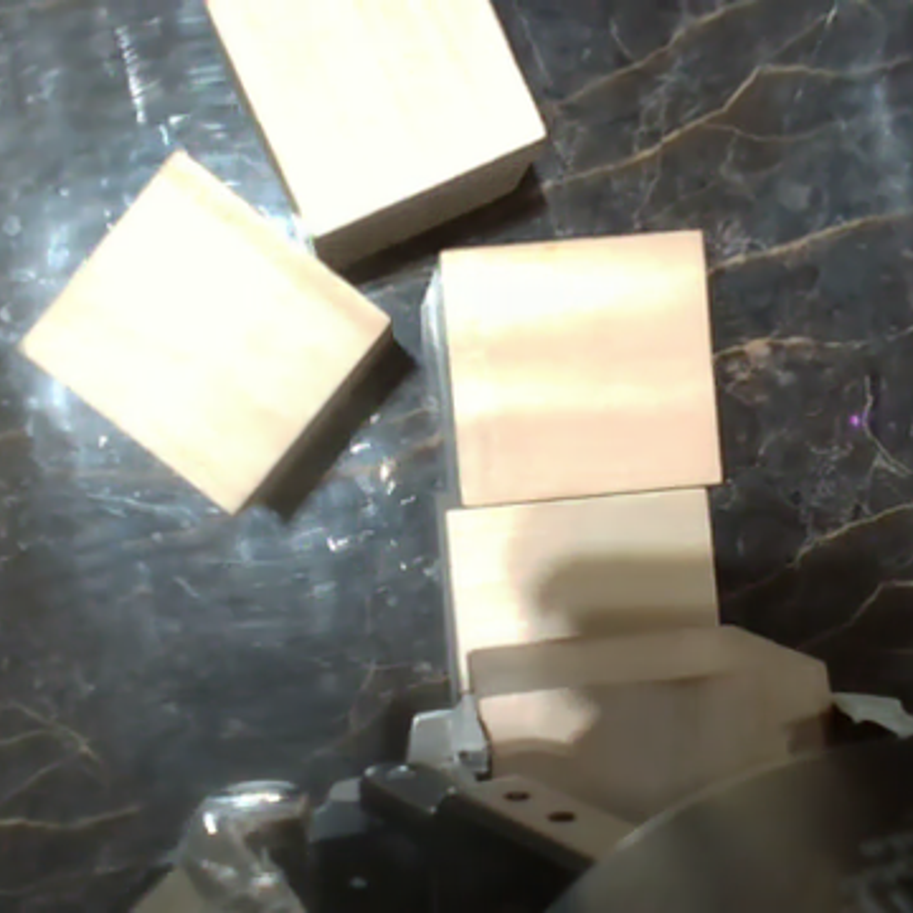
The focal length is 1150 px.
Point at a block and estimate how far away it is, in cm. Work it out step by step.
Position in the image: (209, 338)
Endpoints: (98, 249), (312, 420)
Size in pixels = sqrt((312 - 98)**2 + (420 - 249)**2) = 274 px
True size ~ 6.0 cm
Depth = focal length * true size / size in pixels = 1150 * 6.0 / 274 = 25.2 cm
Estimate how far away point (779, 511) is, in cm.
32.2
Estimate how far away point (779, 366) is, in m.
0.321
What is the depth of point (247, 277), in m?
0.255
